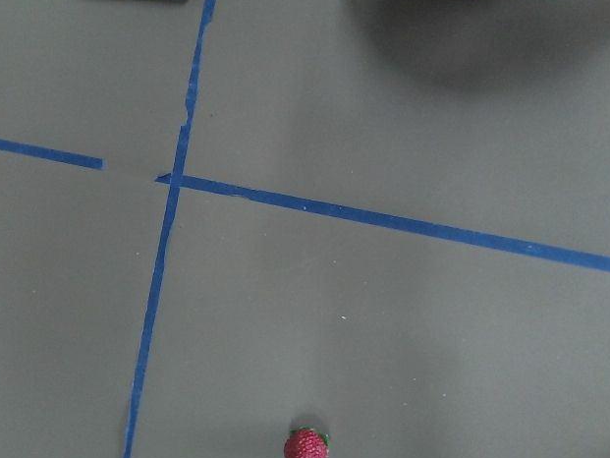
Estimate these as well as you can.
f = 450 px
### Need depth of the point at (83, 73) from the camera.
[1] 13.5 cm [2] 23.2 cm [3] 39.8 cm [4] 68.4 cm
3

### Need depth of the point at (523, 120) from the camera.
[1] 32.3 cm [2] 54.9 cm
1

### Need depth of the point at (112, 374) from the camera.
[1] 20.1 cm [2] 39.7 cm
2

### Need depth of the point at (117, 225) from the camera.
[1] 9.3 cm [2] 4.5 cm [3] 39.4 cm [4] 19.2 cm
3

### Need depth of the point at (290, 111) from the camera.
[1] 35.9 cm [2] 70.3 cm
1

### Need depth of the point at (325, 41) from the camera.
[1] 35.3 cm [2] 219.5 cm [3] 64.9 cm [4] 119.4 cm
1

